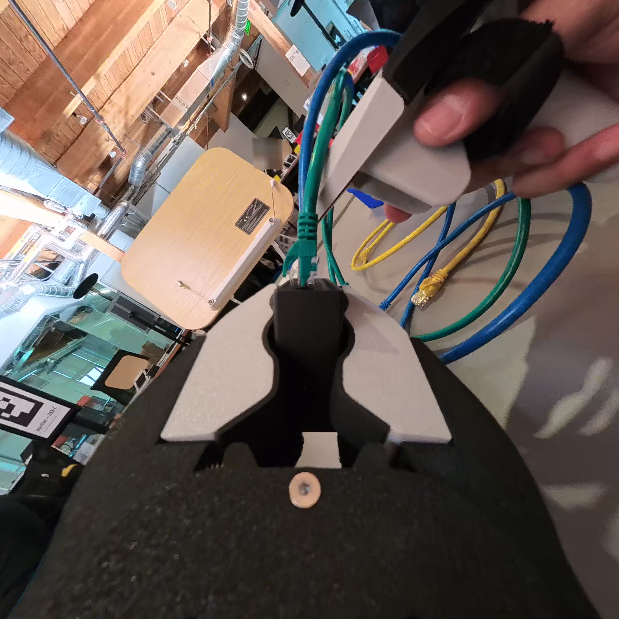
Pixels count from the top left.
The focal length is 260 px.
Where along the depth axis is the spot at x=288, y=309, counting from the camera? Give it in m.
0.088m

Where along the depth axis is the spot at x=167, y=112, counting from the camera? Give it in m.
4.568m

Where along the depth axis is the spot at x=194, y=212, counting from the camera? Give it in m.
0.526m

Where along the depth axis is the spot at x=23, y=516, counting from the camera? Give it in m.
0.777m

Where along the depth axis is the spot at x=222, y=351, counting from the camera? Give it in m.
0.086m

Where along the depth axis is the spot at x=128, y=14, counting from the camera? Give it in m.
3.085m

